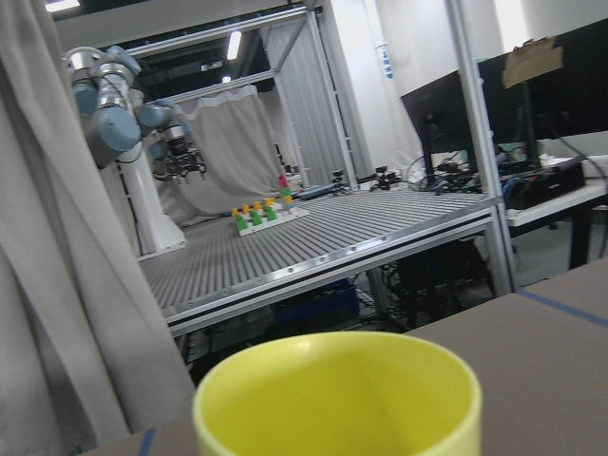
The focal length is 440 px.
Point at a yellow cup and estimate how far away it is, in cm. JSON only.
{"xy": [256, 417], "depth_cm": 14.4}
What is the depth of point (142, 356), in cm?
90.8
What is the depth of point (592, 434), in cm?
26.6
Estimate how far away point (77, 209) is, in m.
0.87
